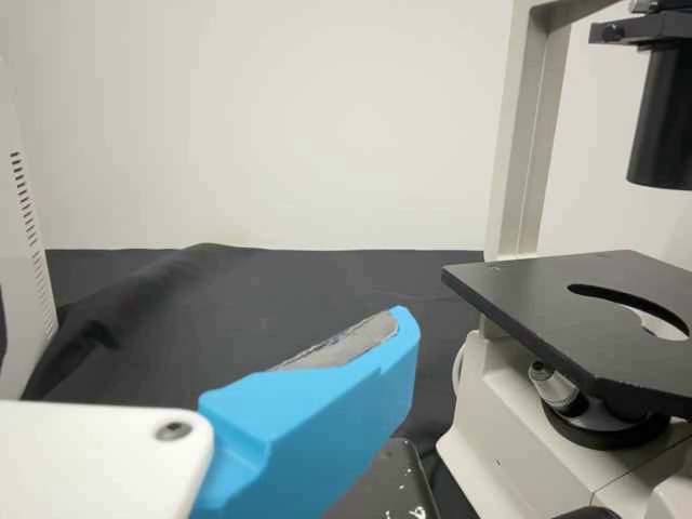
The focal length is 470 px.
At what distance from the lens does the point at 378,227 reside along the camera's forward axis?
1000 millimetres

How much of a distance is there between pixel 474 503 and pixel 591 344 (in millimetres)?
189

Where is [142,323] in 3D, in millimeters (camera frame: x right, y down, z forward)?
(-289, 93, 671)

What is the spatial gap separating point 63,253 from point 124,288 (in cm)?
41.5

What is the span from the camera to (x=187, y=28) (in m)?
0.886

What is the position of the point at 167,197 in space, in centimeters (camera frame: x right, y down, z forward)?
(-37.6, -12.8, 98.9)

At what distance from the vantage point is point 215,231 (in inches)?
39.72

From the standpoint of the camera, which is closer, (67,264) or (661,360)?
(661,360)

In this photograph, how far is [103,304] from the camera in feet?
2.145

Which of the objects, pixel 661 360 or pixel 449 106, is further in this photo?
pixel 449 106

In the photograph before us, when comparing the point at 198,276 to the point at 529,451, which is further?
the point at 198,276

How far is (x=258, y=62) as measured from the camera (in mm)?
904

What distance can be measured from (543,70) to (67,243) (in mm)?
994

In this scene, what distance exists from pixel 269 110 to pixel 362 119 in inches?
7.26

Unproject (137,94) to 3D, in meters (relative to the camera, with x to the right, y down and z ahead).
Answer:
(-0.406, -0.319, 0.925)

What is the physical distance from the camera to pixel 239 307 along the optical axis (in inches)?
29.98

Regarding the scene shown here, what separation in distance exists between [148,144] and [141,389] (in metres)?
0.584

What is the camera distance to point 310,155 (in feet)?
3.145

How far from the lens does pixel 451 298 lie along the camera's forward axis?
2.633 feet

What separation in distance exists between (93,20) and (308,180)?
0.487 m

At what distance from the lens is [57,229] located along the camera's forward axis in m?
1.012
